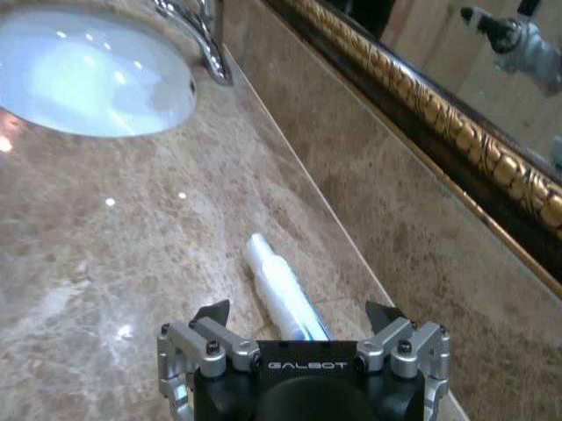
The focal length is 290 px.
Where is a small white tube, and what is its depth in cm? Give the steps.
Pixel: (282, 296)
Edges: (264, 303), (298, 283)
Size in pixels = sqrt((298 - 264)^2 + (303 - 283)^2) = 39 px
Actual size ≈ 3.7 cm
Depth = focal length * actual size / size in pixels = 290 * 3.7 / 39 = 27.5 cm
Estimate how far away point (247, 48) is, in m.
0.646
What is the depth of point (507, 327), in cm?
24.7
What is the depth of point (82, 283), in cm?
24.8
